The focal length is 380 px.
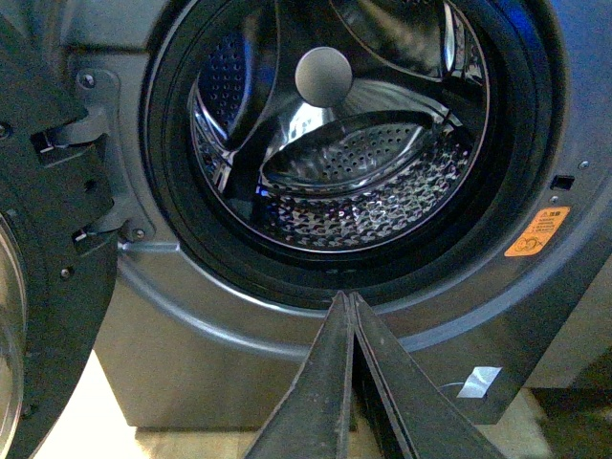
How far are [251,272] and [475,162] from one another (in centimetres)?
28.2

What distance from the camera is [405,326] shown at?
484 mm

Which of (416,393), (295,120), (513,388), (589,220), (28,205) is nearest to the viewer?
(416,393)

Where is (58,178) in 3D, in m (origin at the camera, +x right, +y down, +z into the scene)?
(-0.184, -0.042, 0.281)

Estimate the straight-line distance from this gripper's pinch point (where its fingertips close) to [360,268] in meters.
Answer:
0.404

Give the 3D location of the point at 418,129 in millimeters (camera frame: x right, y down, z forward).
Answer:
(240, -225, 812)

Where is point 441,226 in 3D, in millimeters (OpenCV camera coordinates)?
(168, -11, 473)

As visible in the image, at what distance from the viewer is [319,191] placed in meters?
0.859

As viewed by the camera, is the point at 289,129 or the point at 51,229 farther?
the point at 289,129

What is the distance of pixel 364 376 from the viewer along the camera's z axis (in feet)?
0.251

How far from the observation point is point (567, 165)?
0.356 meters

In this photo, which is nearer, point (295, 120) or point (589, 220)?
point (589, 220)

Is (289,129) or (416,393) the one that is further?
(289,129)

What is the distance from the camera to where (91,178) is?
310mm

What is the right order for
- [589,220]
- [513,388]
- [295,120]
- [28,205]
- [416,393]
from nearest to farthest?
[416,393] → [28,205] → [589,220] → [513,388] → [295,120]

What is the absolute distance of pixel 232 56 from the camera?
2.338ft

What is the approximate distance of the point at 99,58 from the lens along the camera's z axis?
11.45 inches

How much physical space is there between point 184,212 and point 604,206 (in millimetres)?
420

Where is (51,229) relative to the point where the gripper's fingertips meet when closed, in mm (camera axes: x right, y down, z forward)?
(-202, -23, 183)

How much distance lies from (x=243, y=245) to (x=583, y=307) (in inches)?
17.27

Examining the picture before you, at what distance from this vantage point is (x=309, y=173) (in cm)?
85.7

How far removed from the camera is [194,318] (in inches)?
18.23

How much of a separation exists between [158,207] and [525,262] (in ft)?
1.312

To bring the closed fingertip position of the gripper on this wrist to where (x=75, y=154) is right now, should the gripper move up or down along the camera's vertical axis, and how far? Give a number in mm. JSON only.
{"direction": "up", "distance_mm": 81}

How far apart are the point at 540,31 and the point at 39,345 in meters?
0.469

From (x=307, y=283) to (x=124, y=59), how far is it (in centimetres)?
30.5

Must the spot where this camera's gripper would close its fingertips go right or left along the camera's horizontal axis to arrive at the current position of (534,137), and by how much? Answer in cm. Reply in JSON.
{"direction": "right", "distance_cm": 20.2}
